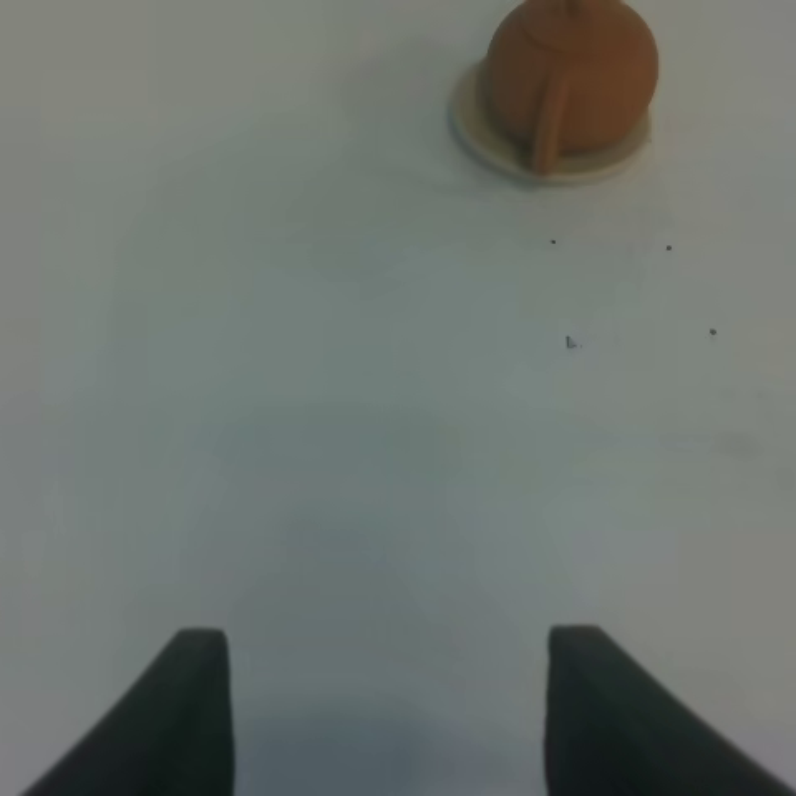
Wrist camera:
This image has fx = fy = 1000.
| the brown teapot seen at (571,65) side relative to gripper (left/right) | right |
